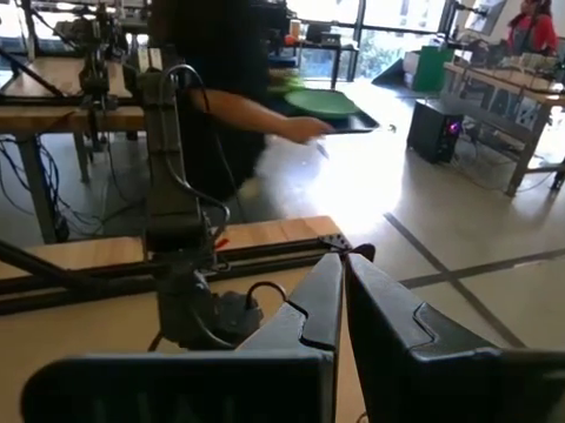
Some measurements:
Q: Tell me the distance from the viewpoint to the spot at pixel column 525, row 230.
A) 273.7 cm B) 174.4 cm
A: A)
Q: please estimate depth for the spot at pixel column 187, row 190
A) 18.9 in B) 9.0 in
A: A)
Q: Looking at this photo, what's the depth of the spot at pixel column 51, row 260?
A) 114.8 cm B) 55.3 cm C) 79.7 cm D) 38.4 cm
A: C)
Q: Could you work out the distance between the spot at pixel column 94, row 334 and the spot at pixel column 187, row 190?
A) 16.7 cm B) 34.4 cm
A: B)
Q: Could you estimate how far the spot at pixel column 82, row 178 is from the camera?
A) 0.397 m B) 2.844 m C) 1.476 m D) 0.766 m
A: B)
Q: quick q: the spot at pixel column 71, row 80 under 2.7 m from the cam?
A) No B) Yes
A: B)
